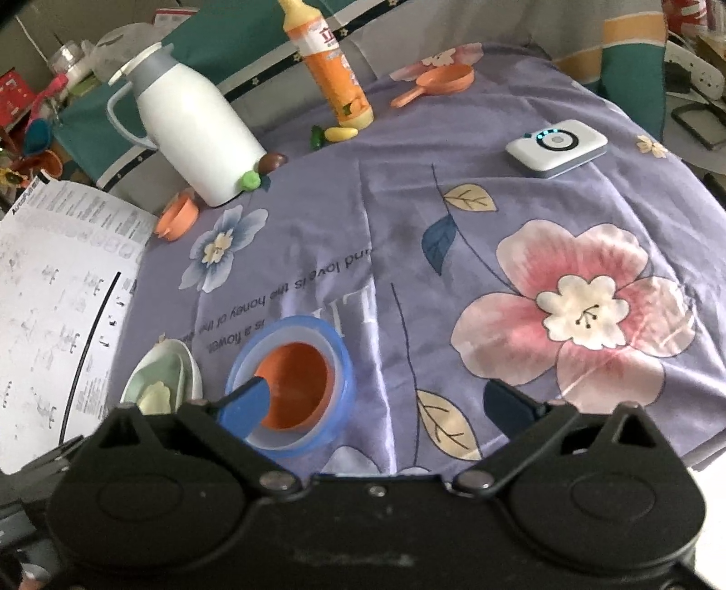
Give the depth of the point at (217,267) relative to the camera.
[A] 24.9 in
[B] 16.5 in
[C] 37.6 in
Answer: [B]
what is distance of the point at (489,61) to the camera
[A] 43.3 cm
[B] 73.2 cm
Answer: [A]
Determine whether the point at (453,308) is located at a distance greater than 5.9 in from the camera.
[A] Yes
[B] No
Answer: [A]
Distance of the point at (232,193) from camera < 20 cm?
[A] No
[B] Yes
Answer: [A]
